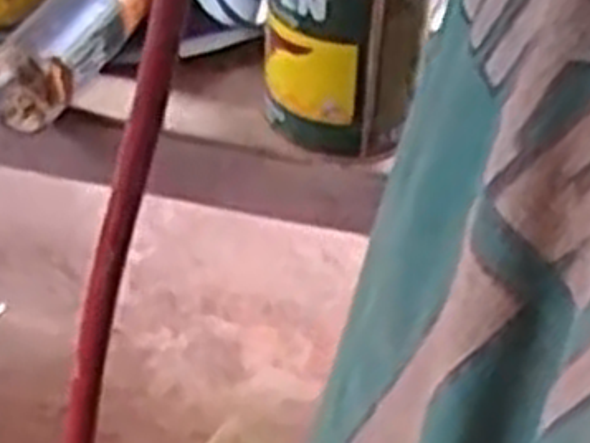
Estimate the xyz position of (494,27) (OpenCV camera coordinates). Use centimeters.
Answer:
(4.9, -4.7, 30.9)

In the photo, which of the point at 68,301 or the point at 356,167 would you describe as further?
the point at 68,301

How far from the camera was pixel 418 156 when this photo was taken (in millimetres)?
350

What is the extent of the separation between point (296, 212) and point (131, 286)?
998mm

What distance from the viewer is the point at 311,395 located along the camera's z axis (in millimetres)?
1784

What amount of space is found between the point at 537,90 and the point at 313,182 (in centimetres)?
58.8

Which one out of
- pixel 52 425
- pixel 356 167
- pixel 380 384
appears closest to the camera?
pixel 380 384

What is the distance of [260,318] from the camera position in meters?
1.825

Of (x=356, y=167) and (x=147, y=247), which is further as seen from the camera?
(x=147, y=247)

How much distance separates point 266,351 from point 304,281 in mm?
135

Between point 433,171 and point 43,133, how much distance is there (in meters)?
0.584

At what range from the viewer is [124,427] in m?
1.683

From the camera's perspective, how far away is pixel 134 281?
188.8cm

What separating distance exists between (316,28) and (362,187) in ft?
0.400

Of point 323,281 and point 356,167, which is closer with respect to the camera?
point 356,167

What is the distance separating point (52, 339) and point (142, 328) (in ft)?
0.415

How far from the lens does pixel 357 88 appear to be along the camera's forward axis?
0.812 metres

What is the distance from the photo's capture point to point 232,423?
1660mm

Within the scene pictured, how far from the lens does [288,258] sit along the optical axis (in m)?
1.885

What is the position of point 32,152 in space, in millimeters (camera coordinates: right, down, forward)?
(-180, -47, 887)

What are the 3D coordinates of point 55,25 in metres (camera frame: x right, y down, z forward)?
(-0.161, -0.132, 0.868)

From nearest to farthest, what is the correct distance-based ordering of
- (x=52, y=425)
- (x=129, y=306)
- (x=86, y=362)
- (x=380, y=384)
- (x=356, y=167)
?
(x=380, y=384), (x=86, y=362), (x=356, y=167), (x=52, y=425), (x=129, y=306)

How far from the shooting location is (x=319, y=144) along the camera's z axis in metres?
0.839
